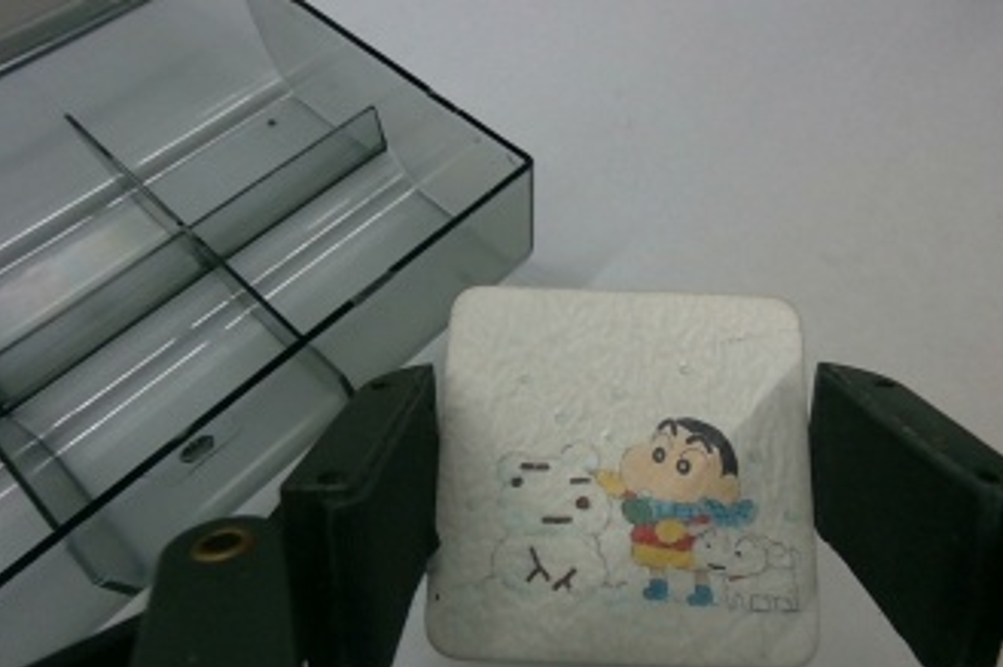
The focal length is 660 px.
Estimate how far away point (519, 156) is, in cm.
14.7
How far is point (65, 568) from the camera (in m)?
0.114
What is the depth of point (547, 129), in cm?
21.9
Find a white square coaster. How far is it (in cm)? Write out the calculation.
Pixel: (626, 555)
Edges: (620, 661), (633, 292)
Apparent span = √((633 - 620)² + (661 - 292)²) = 369 px
True span ≈ 5.0 cm
Distance from the camera = focal length × true span / apparent span = 660 × 5.0 / 369 = 8.9 cm
